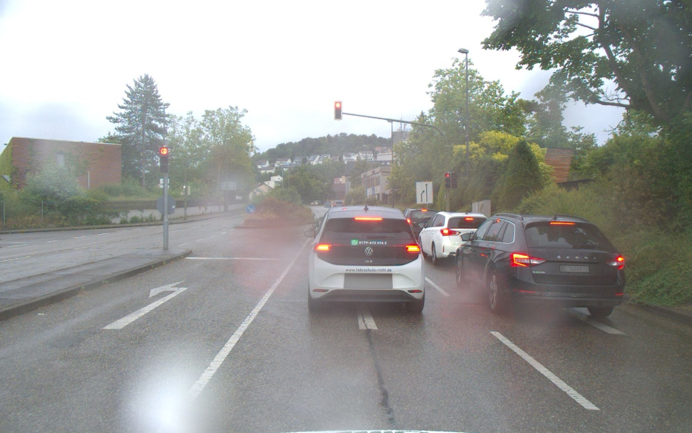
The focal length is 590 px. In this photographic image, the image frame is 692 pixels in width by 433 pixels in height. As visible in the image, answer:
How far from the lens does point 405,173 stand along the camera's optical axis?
60.4 m

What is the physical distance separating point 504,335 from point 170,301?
17.9 feet

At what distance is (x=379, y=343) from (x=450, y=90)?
52.7 metres

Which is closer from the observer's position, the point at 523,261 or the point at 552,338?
the point at 552,338

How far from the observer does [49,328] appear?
7574 millimetres

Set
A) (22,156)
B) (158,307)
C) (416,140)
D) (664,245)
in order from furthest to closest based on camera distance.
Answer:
(22,156)
(416,140)
(664,245)
(158,307)

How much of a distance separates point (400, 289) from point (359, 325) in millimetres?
773

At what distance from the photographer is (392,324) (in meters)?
8.14

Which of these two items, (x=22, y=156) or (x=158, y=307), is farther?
(x=22, y=156)

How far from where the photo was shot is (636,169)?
45.6 ft

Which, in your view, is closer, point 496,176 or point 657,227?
point 657,227

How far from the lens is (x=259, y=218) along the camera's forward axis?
38.3 metres

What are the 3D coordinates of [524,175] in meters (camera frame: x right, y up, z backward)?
(8.63, 1.88, -28.19)

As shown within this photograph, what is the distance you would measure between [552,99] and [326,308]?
12864 millimetres

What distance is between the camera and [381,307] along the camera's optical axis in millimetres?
8634

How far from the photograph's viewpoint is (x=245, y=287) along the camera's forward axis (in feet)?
37.9

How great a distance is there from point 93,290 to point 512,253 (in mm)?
7374

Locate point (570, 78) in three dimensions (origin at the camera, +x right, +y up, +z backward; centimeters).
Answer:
(674, 394, -1750)

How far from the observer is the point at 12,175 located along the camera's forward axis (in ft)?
247

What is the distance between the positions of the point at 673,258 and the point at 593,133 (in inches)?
2942

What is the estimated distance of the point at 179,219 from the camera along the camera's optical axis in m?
56.0

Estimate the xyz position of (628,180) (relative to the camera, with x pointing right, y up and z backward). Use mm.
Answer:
(6505, 788, -13424)

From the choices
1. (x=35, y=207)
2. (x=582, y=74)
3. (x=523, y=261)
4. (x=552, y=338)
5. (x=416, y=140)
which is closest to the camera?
(x=552, y=338)
